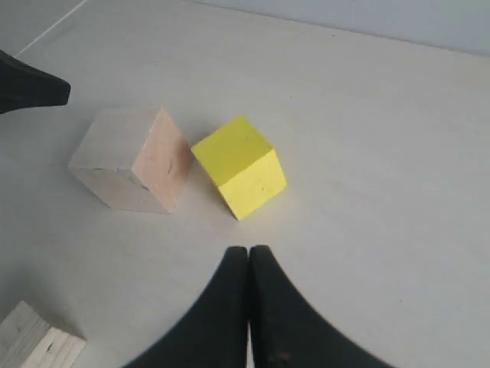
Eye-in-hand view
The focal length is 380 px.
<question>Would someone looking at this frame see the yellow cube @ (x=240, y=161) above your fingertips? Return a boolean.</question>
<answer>true</answer>
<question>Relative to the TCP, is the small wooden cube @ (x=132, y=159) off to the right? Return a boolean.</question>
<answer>false</answer>
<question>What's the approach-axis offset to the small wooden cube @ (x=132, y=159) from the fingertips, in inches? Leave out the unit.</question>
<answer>9.0</answer>
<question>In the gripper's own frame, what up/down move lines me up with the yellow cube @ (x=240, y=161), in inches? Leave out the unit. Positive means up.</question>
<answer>-1.3</answer>
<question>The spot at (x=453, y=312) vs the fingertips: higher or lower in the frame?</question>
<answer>lower</answer>
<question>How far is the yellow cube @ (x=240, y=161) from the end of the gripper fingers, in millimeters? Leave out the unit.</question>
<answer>211</answer>
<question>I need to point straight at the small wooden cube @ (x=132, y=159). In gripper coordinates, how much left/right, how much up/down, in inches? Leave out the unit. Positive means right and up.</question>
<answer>-4.0, -1.5</answer>
